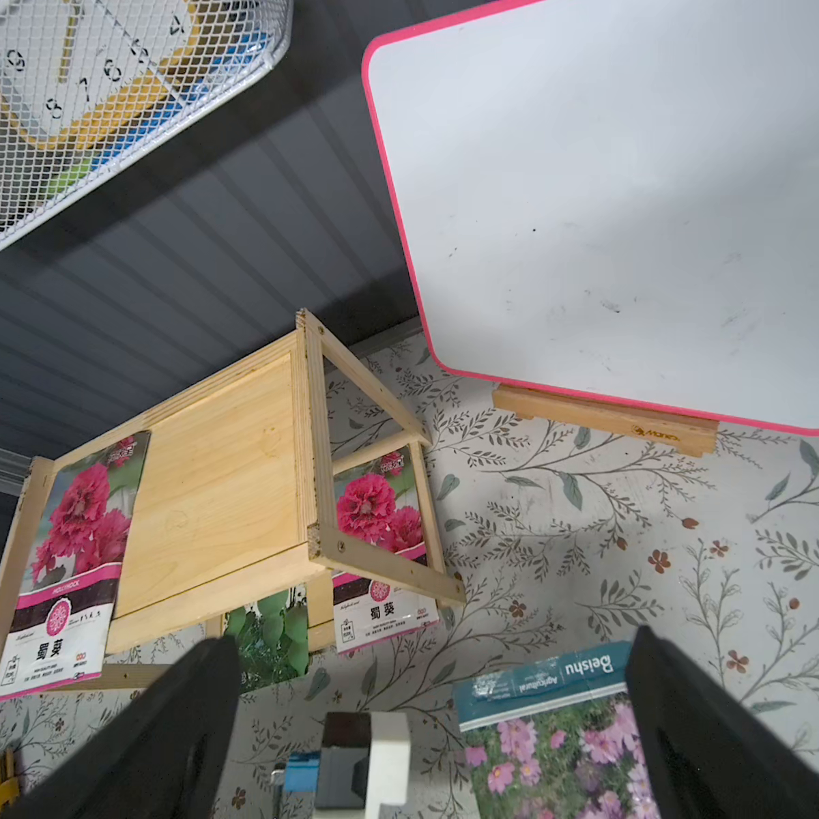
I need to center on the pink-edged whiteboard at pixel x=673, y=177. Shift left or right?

right

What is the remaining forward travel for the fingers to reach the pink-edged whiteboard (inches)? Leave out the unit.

10.3

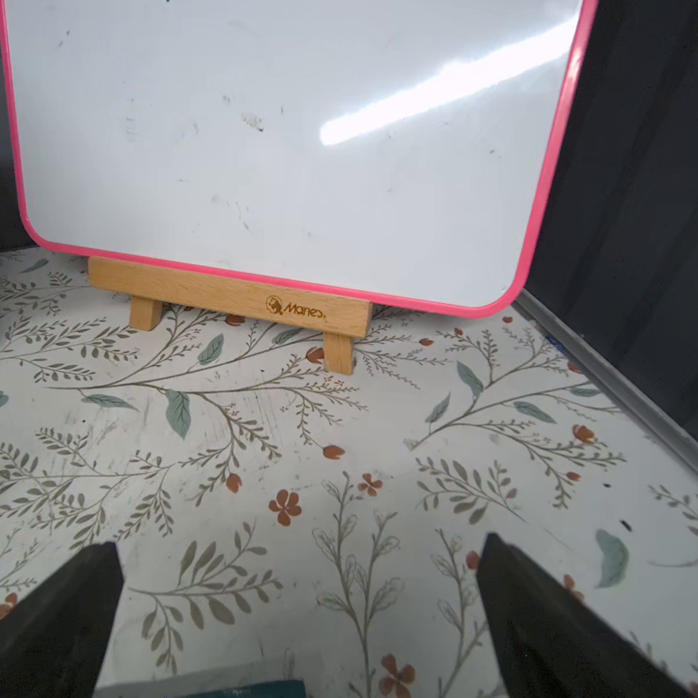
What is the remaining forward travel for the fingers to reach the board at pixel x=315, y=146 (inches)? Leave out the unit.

7.6

